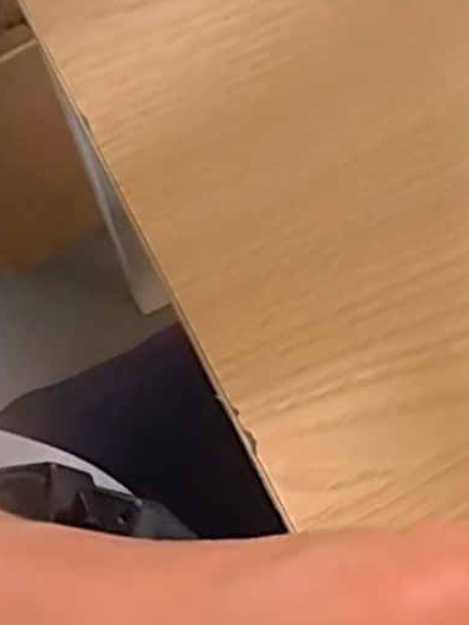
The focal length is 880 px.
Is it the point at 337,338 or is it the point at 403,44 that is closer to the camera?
the point at 337,338

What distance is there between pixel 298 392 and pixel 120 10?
0.144 meters

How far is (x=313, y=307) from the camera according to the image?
0.278 m

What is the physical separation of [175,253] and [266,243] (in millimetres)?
29

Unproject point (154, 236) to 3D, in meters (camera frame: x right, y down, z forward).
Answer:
(-0.026, -0.024, 0.283)

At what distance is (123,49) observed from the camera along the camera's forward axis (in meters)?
0.300

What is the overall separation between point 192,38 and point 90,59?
0.114 ft

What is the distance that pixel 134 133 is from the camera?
0.958ft

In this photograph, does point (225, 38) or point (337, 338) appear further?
point (225, 38)

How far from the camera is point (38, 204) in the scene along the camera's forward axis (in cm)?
76.4

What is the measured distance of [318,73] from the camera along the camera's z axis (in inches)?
11.83

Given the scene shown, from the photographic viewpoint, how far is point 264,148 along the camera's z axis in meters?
0.291

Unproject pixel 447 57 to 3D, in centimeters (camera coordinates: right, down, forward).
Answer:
(7.1, -8.5, 30.1)

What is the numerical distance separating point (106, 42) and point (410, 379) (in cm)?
15.1

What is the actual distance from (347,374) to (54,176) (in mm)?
524

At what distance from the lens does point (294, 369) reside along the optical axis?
0.892ft

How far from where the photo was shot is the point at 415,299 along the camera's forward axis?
0.278 metres

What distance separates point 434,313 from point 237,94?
0.319ft

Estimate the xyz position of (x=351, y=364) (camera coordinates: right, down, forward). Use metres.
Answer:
(0.036, 0.016, 0.273)

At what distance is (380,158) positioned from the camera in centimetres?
29.1
